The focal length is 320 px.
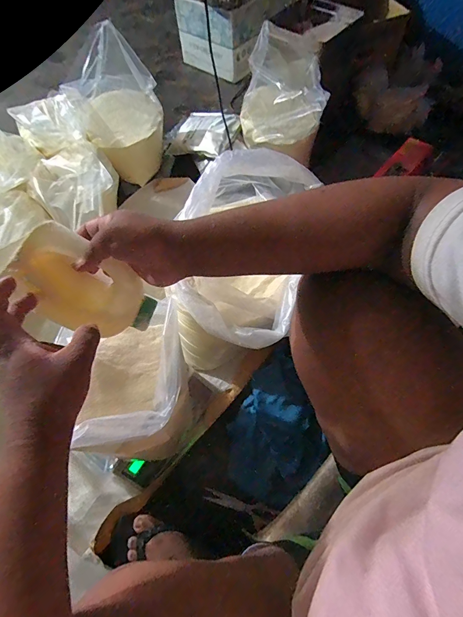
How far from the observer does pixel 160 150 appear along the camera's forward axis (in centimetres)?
112.9

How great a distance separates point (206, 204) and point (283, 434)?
1.730 feet

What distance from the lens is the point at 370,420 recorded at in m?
0.366

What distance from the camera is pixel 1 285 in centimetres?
31.8

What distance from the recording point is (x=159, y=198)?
113.5 cm

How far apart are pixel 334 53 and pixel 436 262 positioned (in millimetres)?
1166

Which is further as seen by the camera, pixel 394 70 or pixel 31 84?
pixel 31 84

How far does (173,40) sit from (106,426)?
1882mm

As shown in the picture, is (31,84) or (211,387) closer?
(211,387)

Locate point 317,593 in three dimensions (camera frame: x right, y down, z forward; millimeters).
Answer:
(73, 241, 273)

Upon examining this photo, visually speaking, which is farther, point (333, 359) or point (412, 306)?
point (333, 359)

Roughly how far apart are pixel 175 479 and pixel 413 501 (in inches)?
22.34

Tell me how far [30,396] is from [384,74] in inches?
53.21

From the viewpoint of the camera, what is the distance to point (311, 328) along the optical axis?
0.384 meters

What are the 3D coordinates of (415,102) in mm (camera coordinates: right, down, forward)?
(619, -696, 1089)

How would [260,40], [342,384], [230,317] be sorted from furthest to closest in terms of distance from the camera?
[260,40] → [230,317] → [342,384]

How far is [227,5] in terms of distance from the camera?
116.3 cm

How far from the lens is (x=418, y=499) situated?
0.911 feet

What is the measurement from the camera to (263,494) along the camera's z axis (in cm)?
69.3

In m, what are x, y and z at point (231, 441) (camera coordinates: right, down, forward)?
(-0.001, 0.311, 0.755)

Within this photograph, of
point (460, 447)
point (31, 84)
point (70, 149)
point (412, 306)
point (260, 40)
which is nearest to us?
point (460, 447)

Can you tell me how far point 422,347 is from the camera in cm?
33.1

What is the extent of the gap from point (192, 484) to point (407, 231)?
0.671m
